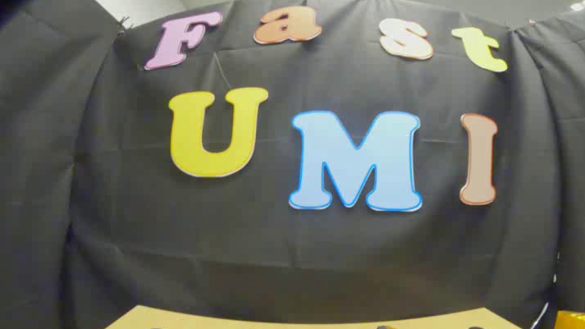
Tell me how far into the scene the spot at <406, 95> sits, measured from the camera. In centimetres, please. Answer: 72.8 cm.
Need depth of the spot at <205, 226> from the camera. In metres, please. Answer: 0.720 m.
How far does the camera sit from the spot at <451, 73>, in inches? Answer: 28.3 in.
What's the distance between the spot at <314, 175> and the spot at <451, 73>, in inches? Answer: 24.1 in.
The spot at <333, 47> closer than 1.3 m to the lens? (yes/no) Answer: Yes.
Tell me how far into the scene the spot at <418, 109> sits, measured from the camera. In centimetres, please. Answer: 72.2 cm.
